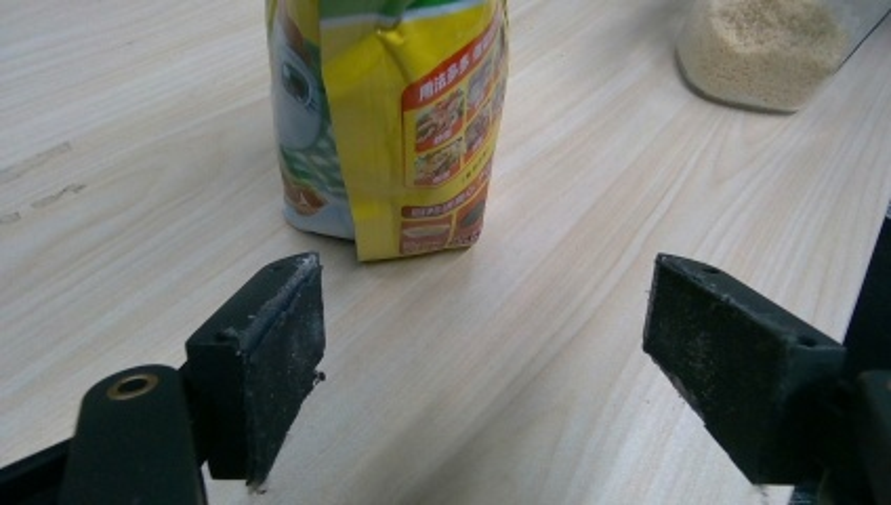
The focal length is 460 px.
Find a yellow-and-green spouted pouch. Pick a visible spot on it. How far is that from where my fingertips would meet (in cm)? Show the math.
Where the fingertips would meet: at (484, 282), depth ≈ 11.4 cm
Yellow-and-green spouted pouch: at (406, 116), depth ≈ 10.9 cm
Forward = object depth − fingertip depth = 10.9 − 11.4 = -0.5 cm
Right of the fingertips ≈ -1.9 cm
Down from the fingertips ≈ -4.0 cm
Distance = √(forward² + right² + down²) = √((-0.5)² + (-1.9)² + (-4.0)²) = 4.5 cm
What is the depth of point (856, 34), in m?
0.21
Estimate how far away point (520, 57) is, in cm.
26.6
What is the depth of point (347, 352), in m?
0.15
